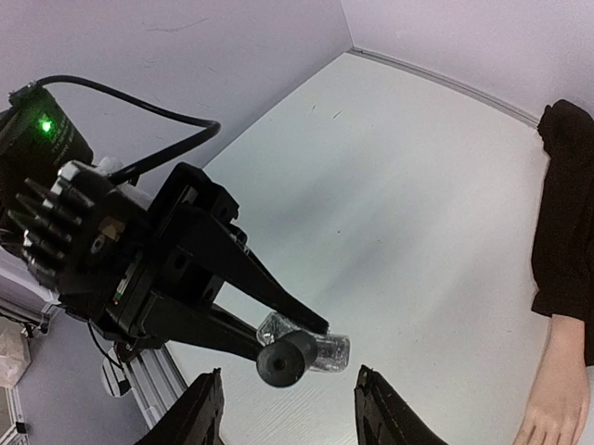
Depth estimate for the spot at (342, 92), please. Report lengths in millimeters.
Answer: 635
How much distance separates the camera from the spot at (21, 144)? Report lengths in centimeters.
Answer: 11.6
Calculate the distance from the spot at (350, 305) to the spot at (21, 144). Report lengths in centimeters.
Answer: 39.1
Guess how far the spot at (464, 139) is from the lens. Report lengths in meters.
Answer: 0.471
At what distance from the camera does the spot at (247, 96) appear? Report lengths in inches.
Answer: 26.0
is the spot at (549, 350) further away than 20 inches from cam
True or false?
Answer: False
